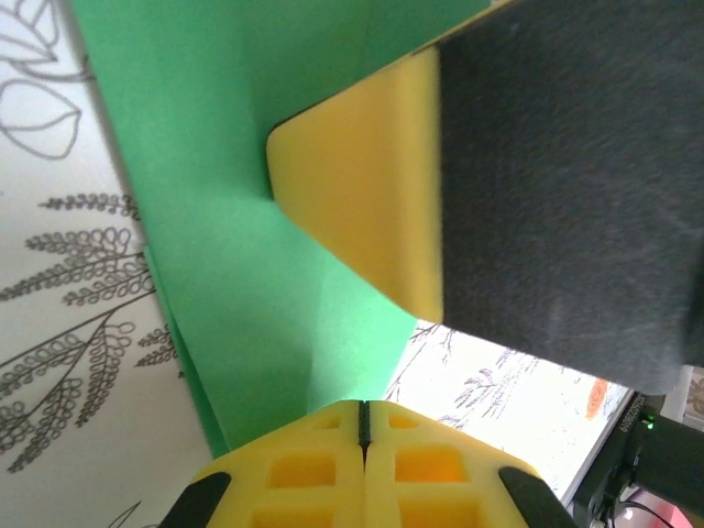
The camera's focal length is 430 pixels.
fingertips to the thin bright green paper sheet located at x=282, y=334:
0.7 inches left, 0.8 inches up, 0.2 inches forward.
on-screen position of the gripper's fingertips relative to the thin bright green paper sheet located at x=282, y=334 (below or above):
Below.
